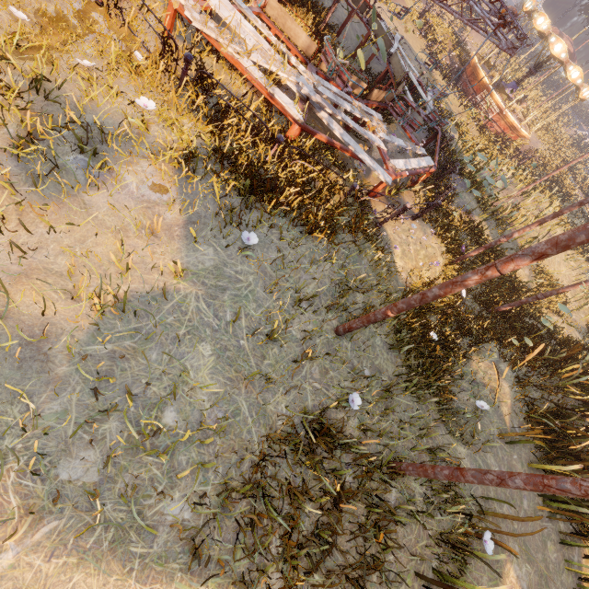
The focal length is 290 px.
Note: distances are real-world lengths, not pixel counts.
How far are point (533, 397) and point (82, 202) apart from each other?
10.2 m

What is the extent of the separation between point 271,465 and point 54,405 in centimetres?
228

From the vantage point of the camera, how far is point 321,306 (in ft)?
16.2

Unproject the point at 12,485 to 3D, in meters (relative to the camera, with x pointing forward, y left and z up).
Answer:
(2.45, 2.35, -1.59)

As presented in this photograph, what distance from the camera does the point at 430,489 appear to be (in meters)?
4.59

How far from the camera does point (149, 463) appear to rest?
2.81m

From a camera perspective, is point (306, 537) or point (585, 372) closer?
point (306, 537)

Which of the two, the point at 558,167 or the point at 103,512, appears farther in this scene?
the point at 558,167

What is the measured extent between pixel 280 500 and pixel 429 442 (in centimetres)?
295

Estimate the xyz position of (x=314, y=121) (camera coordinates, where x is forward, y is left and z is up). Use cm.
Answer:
(792, -53, 466)

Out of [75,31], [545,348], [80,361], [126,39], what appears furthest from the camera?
[545,348]

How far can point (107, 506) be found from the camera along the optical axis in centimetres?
265

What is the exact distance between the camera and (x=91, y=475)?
8.82ft

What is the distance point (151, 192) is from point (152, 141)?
3.50 ft

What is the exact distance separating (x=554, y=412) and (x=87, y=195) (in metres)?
10.8

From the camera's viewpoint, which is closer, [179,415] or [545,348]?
[179,415]

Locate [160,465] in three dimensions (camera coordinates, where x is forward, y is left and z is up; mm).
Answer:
(2947, 1340, -1708)

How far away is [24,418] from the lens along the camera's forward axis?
2.49 metres

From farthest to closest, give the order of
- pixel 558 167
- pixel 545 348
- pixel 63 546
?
pixel 558 167 → pixel 545 348 → pixel 63 546

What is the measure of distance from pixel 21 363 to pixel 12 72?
157 inches

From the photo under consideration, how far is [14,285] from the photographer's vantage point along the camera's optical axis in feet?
10.2

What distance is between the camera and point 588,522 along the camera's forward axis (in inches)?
219

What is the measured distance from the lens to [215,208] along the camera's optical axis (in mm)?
4723
